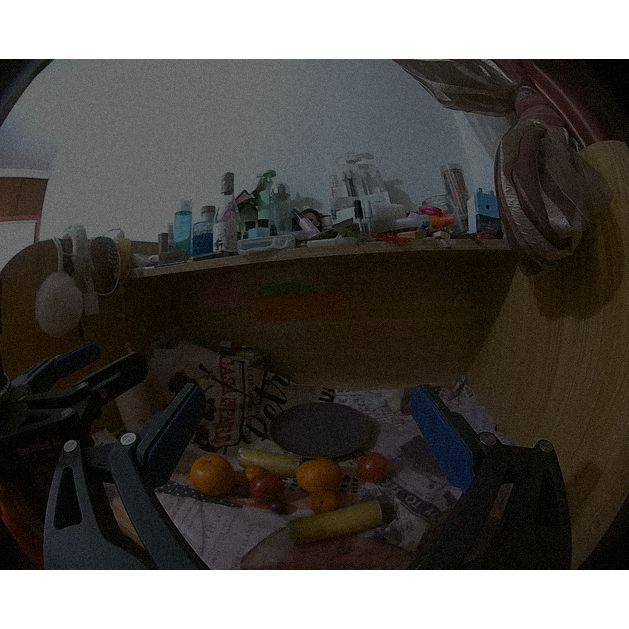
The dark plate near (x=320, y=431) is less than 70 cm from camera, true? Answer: Yep
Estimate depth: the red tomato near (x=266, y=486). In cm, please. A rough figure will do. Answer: Around 26 cm
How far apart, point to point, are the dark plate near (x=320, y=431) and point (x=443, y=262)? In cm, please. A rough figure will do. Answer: Around 44 cm
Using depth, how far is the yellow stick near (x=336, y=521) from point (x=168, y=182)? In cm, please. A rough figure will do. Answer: Around 94 cm
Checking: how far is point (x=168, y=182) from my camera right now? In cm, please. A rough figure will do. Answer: Around 61 cm
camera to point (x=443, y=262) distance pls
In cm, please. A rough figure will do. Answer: Around 47 cm
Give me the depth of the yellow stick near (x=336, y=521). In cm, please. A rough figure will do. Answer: Around 20 cm
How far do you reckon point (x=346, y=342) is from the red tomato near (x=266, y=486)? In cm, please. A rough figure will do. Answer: Around 37 cm
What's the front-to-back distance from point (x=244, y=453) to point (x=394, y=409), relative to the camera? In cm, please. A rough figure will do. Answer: Around 17 cm
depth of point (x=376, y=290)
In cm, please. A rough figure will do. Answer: Around 52 cm
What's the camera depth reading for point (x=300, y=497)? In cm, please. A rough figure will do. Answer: Around 28 cm
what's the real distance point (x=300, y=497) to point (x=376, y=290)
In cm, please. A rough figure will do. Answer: Around 43 cm
